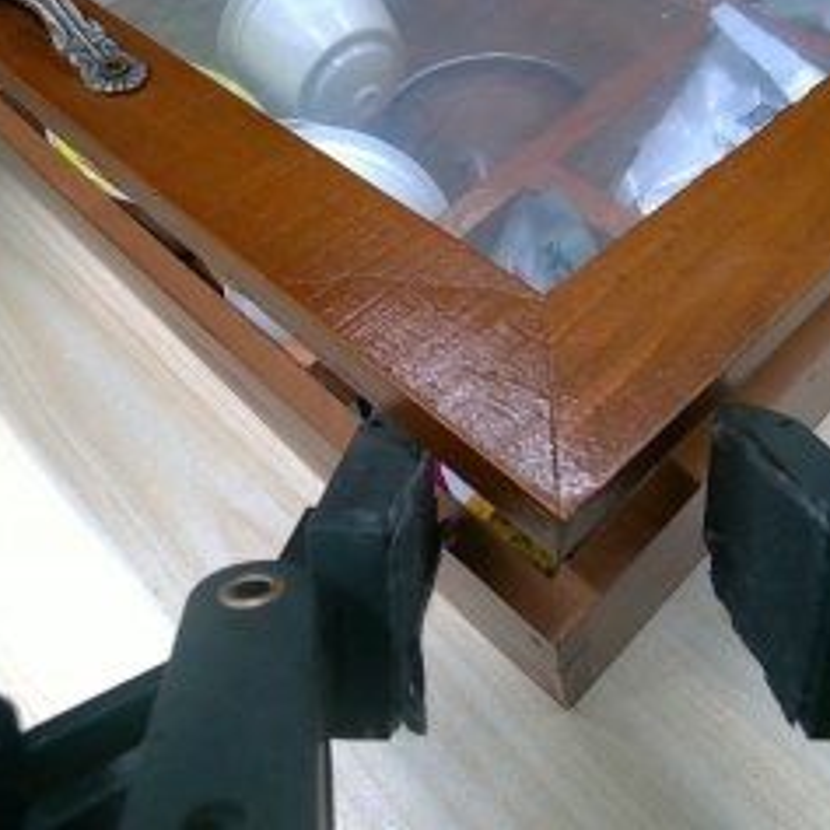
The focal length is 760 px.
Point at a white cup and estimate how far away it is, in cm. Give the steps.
Pixel: (309, 40)
Edges: (222, 57), (404, 57)
Apparent size = 404 - 222 = 182 px
Real size: about 5.1 cm
Depth = focal length * real size / apparent size = 760 * 5.1 / 182 = 21.3 cm
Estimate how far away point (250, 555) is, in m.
0.168
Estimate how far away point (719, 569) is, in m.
0.094
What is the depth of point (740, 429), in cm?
8.8
